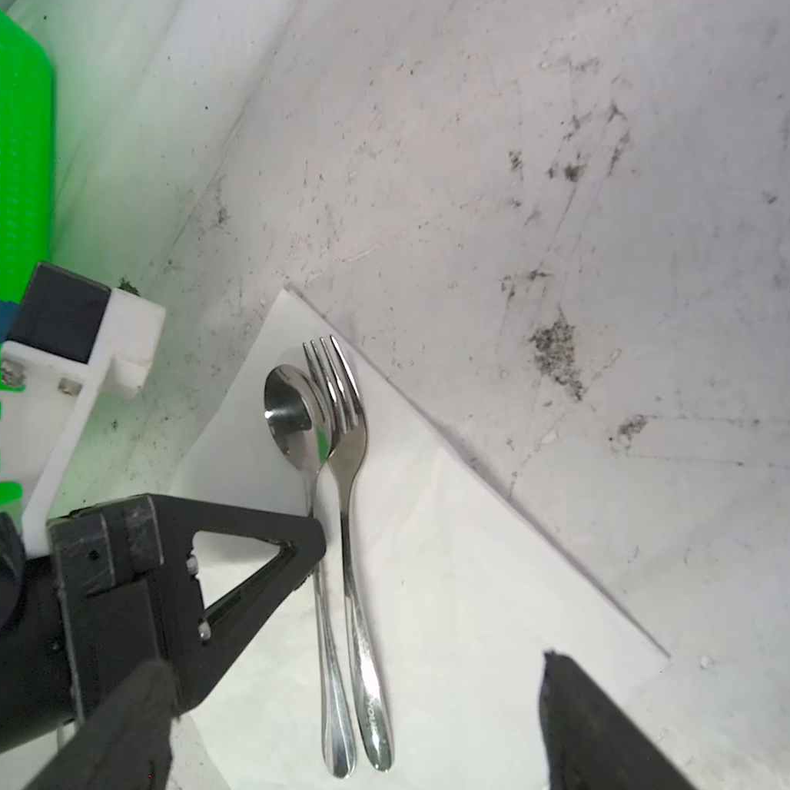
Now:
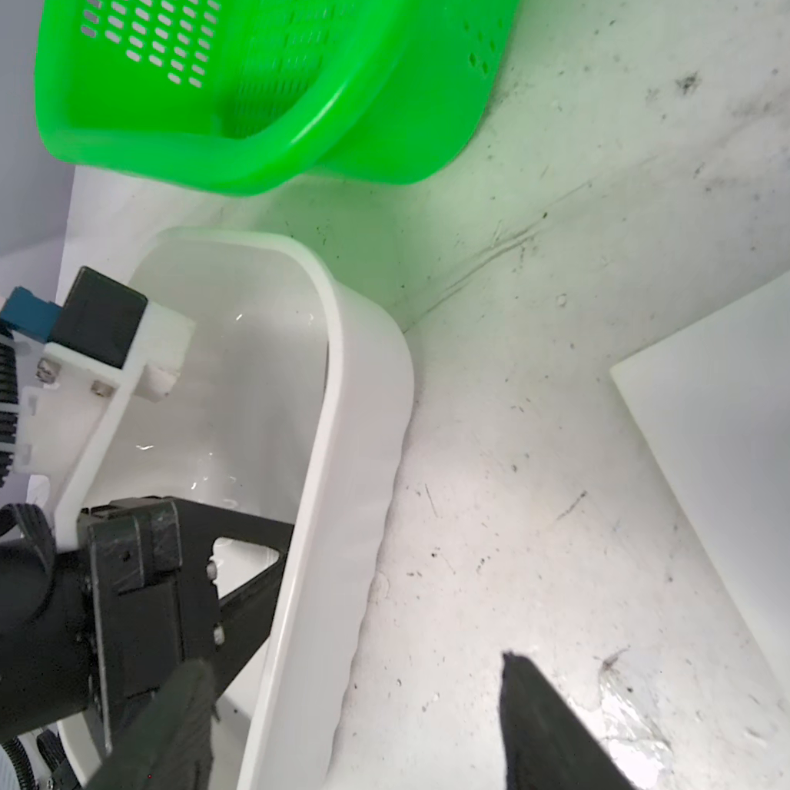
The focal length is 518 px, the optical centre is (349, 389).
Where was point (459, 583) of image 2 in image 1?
hidden
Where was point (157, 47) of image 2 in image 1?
out of view
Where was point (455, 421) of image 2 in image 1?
hidden
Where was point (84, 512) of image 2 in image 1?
moved
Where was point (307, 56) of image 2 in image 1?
out of view
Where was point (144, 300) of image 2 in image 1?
moved
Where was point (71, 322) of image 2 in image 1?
moved
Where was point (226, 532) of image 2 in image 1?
moved
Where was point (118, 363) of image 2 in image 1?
moved
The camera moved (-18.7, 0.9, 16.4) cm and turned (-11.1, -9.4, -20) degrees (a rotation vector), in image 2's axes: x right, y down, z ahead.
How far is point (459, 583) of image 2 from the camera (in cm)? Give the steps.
Same point in image 1: hidden, so can't triangulate
Depth ≈ 19.9 cm
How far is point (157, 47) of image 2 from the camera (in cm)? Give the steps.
Same point in image 1: out of view, so can't triangulate
Depth ≈ 30.0 cm
